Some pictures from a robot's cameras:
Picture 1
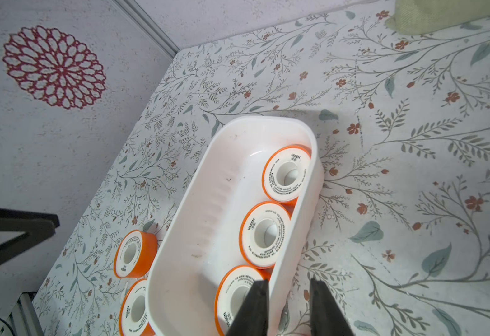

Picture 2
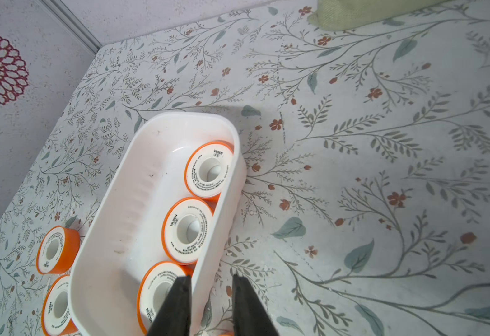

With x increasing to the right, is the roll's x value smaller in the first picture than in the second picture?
no
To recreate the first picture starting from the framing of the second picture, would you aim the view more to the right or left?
left
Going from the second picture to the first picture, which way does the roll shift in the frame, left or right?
right
